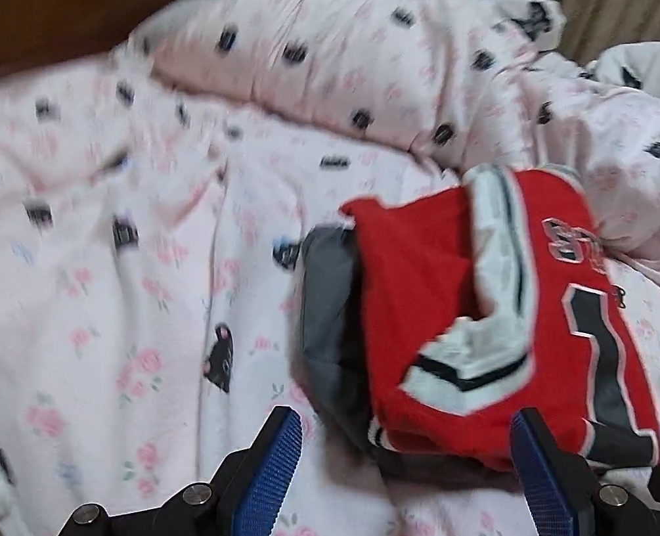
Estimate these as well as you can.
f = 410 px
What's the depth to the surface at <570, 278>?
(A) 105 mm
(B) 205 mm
B
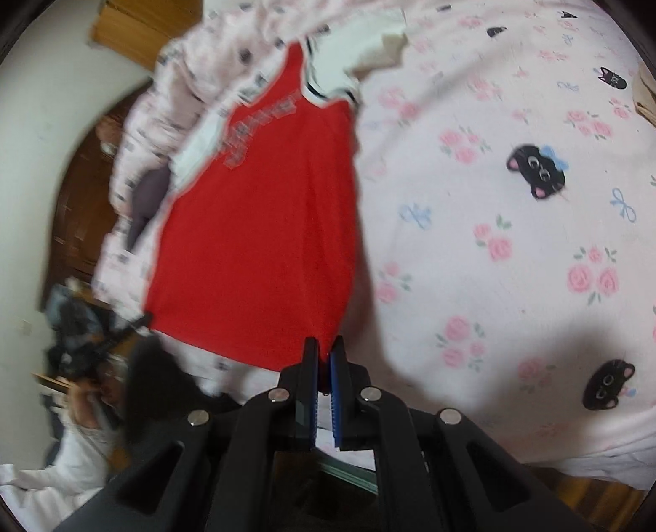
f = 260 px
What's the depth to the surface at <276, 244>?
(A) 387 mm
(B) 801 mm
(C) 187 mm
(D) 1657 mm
C
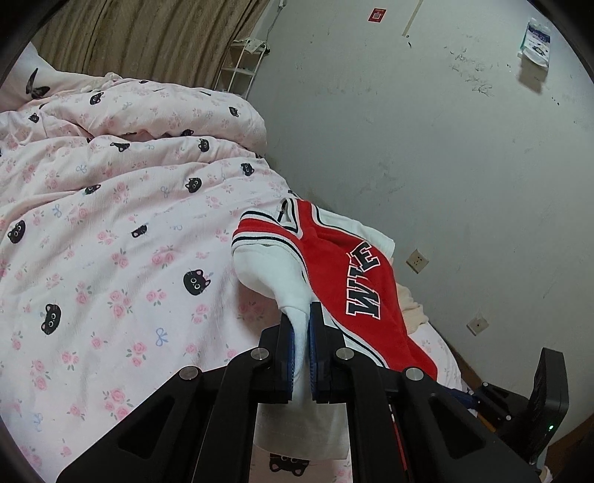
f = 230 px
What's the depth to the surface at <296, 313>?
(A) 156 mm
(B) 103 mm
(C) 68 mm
B
